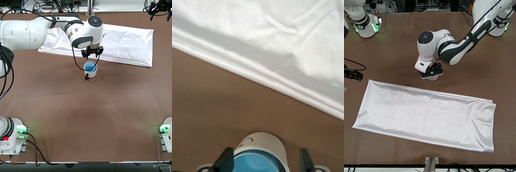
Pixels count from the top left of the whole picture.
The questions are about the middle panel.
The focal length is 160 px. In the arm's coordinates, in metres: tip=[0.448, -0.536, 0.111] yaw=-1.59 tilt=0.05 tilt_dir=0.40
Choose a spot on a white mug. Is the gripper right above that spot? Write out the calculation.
White mug: pixel (267, 146)
Spot straight below the gripper: (269, 146)
Error right in the image ≈ -0.003 m
Error up in the image ≈ 0.000 m
Image right, in the arm's axes = (cos(yaw), sin(yaw)) = (cos(-1.59), sin(-1.59)) = (-0.019, -1.000)
Image up, in the arm's axes = (-sin(yaw), cos(yaw)) = (1.000, -0.019)
Move = error right × image right + error up × image up = -0.003 × (-0.019, -1.000) + 0.000 × (1.000, -0.019) = (0.000, 0.003) m
New position = tip + move = (0.448, -0.536) + (0.000, 0.003) = (0.448, -0.533) m
Distance to move = √(0.000² + 0.003²) = 0.003 m
Lined up (within 0.02 m)? 0.003 < 0.02, so yes
